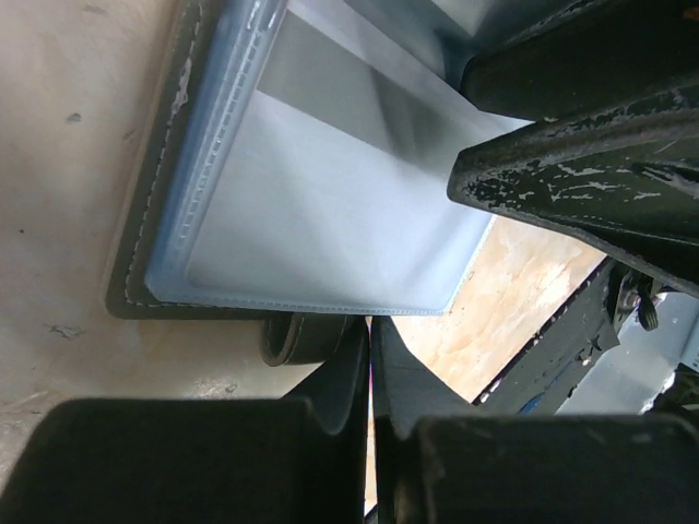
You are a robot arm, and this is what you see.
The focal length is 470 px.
### What distance is the surface at (x=685, y=199) from the camera at? A rough figure will do.
The surface at (x=685, y=199) sits about 81 millimeters away.

### The surface at (x=13, y=300) and the surface at (x=95, y=454): which is further from the camera?
The surface at (x=13, y=300) is further.

### Does the surface at (x=493, y=474) lie farther from the camera than the surface at (x=506, y=337)?
no

### How much distance separates the camera from the surface at (x=391, y=276)? A rough figure will do.
Around 125 millimeters.

### Determine whether the surface at (x=147, y=40) is located at a distance greater than 150 millimeters from the camera.
no

### What is the true 3D distance from the surface at (x=493, y=474) to the surface at (x=506, y=337)? A rough figure will do.
About 221 millimeters, straight-line.

